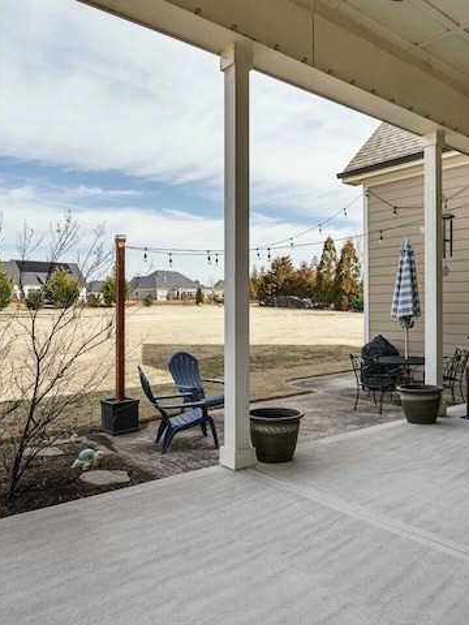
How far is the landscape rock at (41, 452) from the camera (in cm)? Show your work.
Opposite edges: (23, 453), (64, 452)
True span ≈ 35.3 cm
Apparent span = √((64 − 23)² + (453 − 452)²) = 41 px
Focal length ≈ 480 px
Distance = focal length × true span / apparent span = 480 × 35.3 / 41 = 413.3 cm
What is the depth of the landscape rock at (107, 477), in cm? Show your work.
Opposite edges: (79, 477), (130, 477)
True span ≈ 37.7 cm
Apparent span = 130 − 79 = 51 px
Distance = focal length × true span / apparent span = 480 × 37.7 / 51 = 354.8 cm
